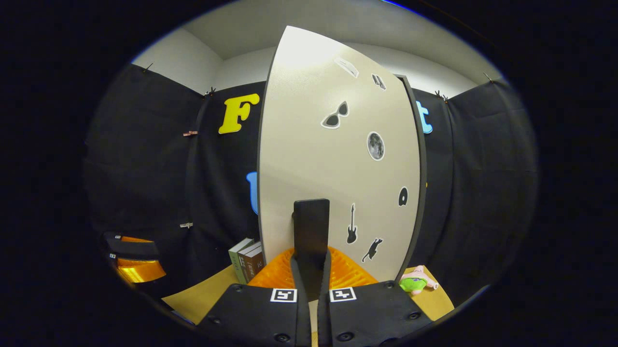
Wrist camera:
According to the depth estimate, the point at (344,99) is eighteen centimetres from the camera.
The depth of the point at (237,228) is seventy-nine centimetres.
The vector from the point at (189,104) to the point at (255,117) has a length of fifty-seven centimetres.
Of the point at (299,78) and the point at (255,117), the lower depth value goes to the point at (299,78).
